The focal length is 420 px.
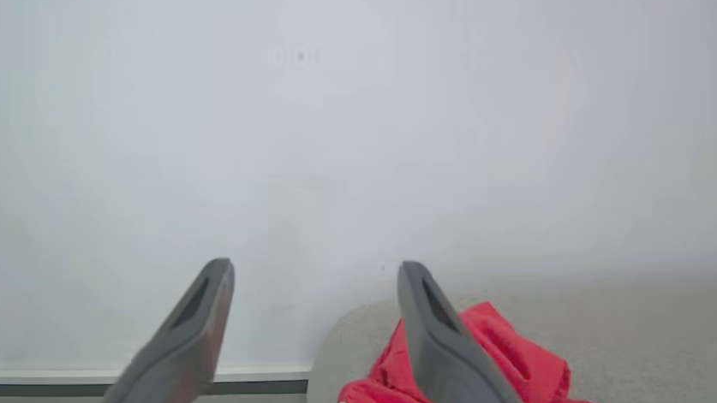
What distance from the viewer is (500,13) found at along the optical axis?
1.566ft

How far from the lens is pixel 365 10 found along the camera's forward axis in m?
0.466

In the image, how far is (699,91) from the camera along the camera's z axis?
0.532 meters

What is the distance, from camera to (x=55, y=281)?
23.10 inches

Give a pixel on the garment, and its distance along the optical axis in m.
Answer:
(546, 394), 0.305 m

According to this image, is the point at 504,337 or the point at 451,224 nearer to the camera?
the point at 504,337

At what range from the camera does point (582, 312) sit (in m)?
0.472

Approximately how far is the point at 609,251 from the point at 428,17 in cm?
43.4

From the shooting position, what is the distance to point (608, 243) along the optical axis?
2.073 feet

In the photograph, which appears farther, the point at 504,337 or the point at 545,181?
the point at 545,181

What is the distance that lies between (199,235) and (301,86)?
0.831 feet

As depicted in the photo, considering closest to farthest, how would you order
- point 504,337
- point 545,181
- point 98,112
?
point 504,337 < point 98,112 < point 545,181

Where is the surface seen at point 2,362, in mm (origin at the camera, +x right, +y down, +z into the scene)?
(-638, 285, 656)

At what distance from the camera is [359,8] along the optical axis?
1.523ft

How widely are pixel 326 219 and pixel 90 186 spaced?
0.317 metres

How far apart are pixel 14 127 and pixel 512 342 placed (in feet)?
1.978

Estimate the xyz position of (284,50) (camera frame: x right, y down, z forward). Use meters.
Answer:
(-0.083, -0.166, 0.476)

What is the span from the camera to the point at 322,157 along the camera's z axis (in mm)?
538
